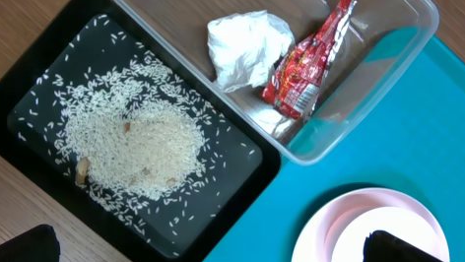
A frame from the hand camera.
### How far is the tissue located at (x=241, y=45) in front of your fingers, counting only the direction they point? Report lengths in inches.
I'd say 9.9 inches.

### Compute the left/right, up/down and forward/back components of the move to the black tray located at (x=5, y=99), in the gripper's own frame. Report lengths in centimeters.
The gripper should go 21.6 centimeters to the left, 4.5 centimeters down and 23.8 centimeters forward.

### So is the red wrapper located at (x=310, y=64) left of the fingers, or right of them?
Should be right.

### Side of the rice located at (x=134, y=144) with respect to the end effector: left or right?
I'm going with left.

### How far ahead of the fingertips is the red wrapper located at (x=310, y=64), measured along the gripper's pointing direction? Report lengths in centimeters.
25.9 centimeters from the fingertips.

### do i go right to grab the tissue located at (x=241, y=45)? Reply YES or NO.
YES

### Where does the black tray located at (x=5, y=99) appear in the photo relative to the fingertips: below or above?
In the photo, the black tray located at (x=5, y=99) is above the fingertips.

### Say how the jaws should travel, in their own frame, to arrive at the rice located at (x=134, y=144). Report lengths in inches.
In the end effector's own frame, reaching the rice located at (x=134, y=144) takes a move of 3.4 inches to the left, 3.9 inches down and 9.5 inches forward.

